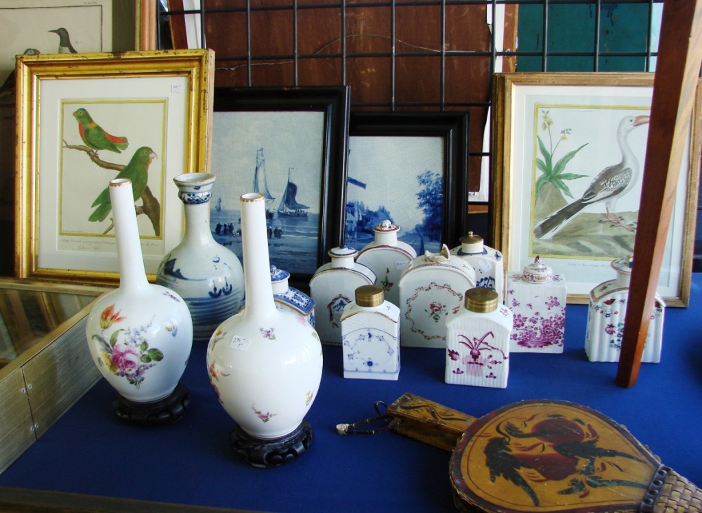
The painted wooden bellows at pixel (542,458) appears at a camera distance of 111 cm.
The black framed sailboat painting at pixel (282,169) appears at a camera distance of 155 cm.
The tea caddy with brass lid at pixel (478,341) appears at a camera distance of 129 cm.
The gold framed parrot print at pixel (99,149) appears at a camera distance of 154 cm.
